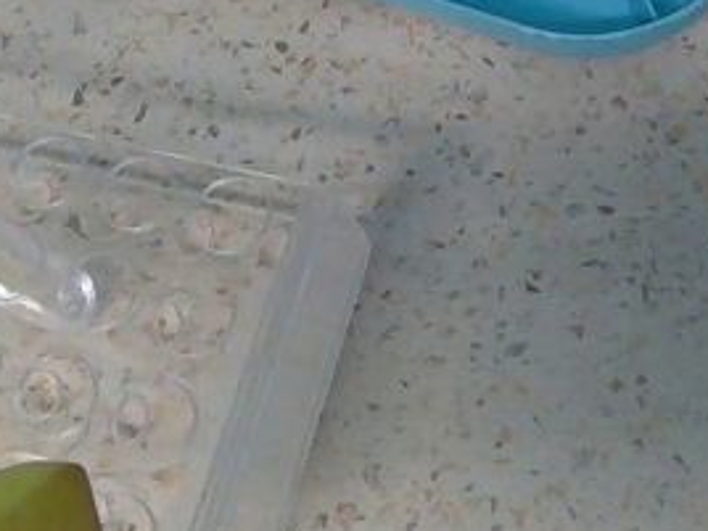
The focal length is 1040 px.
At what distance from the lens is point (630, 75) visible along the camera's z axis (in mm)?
217

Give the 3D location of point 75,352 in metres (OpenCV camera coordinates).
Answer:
(-0.056, 0.017, 0.225)

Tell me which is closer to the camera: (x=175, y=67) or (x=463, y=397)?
(x=463, y=397)

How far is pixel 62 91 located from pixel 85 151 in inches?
0.69

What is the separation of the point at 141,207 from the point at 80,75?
0.124 ft

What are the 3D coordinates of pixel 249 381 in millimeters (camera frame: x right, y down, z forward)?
(-17, 19, 180)

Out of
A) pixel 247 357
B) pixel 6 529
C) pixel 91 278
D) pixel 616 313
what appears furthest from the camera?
pixel 91 278

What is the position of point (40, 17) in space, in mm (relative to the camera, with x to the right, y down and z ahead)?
(-74, -59, 252)

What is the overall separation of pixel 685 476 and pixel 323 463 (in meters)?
0.069

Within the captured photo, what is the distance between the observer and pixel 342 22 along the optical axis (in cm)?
23.5

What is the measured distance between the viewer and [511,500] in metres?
0.199

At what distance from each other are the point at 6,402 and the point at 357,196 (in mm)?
82

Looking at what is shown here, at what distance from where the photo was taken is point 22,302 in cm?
23.1

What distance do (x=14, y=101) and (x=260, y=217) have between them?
68mm

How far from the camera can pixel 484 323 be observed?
0.687ft

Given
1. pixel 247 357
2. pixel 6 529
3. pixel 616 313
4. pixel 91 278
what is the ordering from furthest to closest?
pixel 91 278, pixel 616 313, pixel 247 357, pixel 6 529

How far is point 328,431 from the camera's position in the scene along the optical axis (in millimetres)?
211

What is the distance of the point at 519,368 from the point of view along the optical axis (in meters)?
0.205

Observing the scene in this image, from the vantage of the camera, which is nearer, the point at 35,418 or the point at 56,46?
the point at 35,418

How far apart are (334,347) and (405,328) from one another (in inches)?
0.61

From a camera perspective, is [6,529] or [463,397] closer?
[6,529]

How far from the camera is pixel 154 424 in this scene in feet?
0.715

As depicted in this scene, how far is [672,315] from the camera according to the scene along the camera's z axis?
0.202 m
